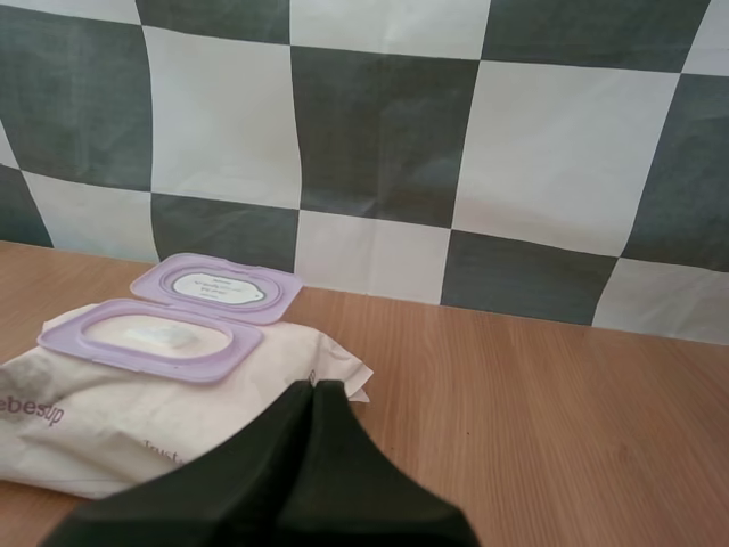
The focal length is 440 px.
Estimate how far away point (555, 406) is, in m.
0.341
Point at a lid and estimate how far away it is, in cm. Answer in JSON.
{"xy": [216, 287], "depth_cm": 31.8}
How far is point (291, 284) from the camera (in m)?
0.330
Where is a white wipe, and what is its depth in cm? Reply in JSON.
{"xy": [89, 430], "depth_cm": 21.6}
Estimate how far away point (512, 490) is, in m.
0.269
